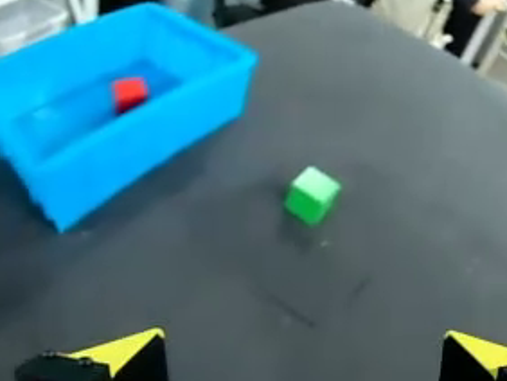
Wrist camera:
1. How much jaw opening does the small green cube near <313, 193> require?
1.4 inches
